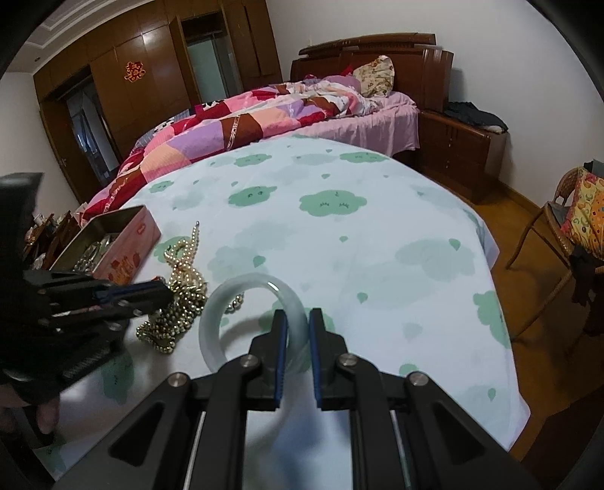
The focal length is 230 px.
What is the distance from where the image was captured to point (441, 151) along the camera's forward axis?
3.686 ft

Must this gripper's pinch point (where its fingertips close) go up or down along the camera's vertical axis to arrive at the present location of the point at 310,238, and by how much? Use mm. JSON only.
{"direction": "up", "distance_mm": 53}

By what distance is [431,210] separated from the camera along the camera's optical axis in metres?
0.195

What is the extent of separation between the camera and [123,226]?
0.282 metres

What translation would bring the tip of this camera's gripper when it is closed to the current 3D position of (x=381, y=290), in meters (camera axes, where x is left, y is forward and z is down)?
(-0.059, 0.023, -0.013)

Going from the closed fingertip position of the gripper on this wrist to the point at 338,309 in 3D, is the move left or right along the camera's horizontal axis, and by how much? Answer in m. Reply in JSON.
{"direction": "right", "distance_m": 0.028}

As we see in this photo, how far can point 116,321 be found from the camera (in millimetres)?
106

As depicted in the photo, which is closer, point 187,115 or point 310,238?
point 310,238

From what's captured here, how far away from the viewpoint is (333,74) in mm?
1654

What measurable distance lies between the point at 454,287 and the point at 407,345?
0.057 meters

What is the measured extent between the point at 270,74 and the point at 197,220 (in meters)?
3.627

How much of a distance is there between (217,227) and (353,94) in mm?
1278

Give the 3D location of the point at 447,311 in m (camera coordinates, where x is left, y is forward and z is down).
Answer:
(-0.099, 0.124, 0.036)

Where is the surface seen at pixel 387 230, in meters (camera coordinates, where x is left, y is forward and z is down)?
(-0.082, 0.191, -0.024)

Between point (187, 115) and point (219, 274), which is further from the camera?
point (187, 115)

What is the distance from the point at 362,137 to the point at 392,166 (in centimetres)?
97.6

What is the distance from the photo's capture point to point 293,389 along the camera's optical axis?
4.57 inches

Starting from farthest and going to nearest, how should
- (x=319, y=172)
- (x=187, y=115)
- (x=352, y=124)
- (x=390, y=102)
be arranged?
(x=187, y=115)
(x=390, y=102)
(x=352, y=124)
(x=319, y=172)

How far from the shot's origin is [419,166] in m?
1.346

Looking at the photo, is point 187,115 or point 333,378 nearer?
point 333,378

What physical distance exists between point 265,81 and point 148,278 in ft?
11.931

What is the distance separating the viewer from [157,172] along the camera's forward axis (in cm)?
79.1

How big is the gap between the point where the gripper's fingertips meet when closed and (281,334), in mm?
32

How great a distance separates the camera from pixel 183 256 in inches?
8.82

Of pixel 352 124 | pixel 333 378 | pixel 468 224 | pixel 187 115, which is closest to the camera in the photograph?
pixel 333 378

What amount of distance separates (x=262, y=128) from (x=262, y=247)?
0.929m

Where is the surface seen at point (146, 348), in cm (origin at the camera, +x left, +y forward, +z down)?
(12.4, 15.3, 7.7)
